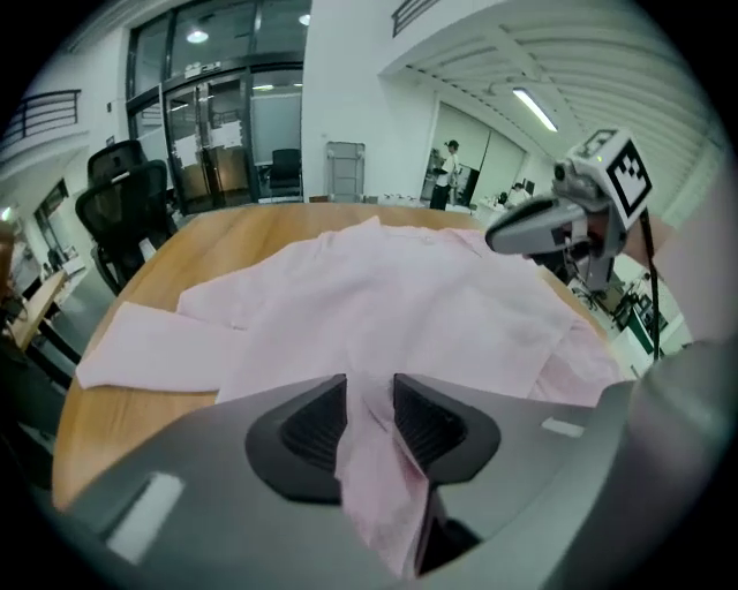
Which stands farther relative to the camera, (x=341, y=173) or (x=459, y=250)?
(x=341, y=173)

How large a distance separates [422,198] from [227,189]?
4038 mm

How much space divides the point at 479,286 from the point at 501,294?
4.3cm

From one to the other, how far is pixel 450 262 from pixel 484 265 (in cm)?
8.3

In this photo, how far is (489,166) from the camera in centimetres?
336.6

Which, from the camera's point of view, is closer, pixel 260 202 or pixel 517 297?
pixel 517 297

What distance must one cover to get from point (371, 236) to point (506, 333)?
0.27 meters

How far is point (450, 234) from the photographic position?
1.236 feet

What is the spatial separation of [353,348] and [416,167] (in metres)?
3.95

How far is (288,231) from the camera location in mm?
323

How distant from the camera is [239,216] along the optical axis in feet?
1.23

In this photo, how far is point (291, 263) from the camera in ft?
0.77

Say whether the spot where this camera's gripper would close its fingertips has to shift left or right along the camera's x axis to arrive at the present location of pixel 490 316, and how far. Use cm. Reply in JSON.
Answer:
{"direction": "right", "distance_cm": 16.4}

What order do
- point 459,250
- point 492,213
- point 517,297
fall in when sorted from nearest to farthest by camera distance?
point 517,297 → point 459,250 → point 492,213

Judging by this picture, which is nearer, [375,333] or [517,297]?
[375,333]

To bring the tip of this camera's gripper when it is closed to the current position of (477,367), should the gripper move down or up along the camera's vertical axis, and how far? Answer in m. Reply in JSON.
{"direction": "down", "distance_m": 0.025}

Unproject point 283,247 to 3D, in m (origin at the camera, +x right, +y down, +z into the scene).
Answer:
(-0.143, -0.076, 0.276)

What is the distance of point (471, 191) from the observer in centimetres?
377.0

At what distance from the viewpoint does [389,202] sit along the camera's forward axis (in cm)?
325.0

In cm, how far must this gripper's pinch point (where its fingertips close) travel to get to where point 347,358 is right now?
4.7

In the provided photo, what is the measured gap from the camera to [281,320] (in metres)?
0.17

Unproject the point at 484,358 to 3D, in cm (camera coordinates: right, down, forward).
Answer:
(12.8, 7.4, 16.2)

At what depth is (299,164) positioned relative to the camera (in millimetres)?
2523

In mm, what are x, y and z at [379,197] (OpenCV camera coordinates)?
(258, -1889, 3238)

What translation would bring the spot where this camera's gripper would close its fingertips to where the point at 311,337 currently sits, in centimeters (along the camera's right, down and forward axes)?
(-6.1, -1.0, 5.0)

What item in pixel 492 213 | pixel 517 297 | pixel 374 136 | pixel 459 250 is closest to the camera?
pixel 517 297

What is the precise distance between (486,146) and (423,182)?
2.09 metres
